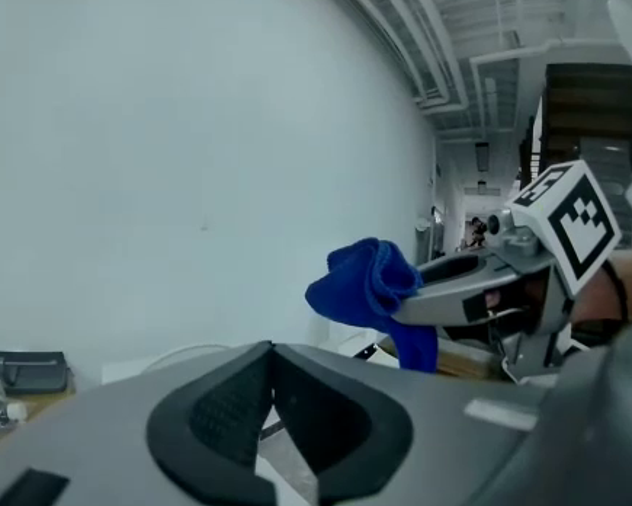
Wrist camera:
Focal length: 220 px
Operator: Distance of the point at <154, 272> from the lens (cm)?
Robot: 49.6 centimeters
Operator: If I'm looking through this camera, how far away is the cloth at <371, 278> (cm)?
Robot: 16.9 centimeters
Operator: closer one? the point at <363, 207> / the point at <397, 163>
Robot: the point at <363, 207>
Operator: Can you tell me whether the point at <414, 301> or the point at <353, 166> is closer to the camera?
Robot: the point at <414, 301>
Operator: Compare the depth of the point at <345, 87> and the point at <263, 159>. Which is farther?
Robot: the point at <345, 87>
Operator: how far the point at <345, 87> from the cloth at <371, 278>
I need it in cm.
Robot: 130.4 centimeters
